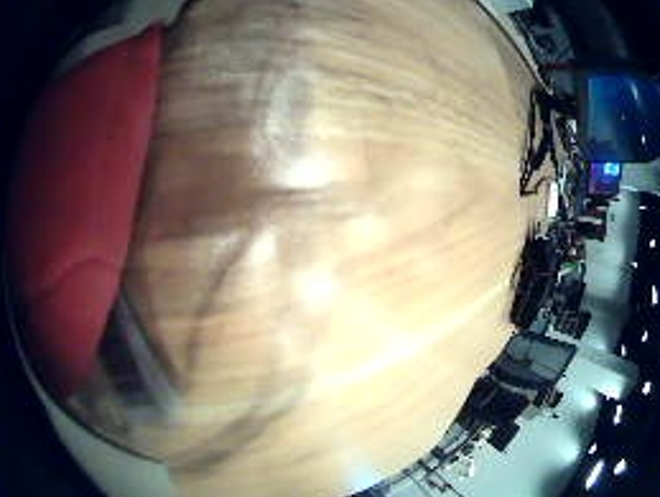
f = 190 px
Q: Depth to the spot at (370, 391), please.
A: 7.5 centimetres
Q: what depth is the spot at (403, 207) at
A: 5.8 centimetres
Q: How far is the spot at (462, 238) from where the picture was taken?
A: 7.5 centimetres
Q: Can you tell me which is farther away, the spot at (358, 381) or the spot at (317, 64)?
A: the spot at (358, 381)
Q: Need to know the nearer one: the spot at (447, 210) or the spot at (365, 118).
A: the spot at (365, 118)
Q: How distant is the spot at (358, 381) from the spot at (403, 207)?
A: 7.0 centimetres
